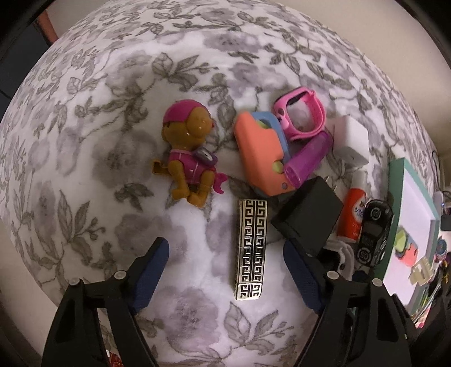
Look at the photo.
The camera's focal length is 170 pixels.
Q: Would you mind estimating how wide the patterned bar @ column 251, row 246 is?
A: roughly 21 mm
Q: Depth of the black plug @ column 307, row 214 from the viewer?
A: roughly 115 mm
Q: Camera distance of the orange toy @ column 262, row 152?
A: roughly 124 mm
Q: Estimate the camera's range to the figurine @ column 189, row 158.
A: roughly 116 mm
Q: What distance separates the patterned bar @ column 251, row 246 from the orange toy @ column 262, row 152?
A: roughly 69 mm
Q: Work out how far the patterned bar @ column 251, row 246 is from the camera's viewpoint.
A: roughly 122 mm
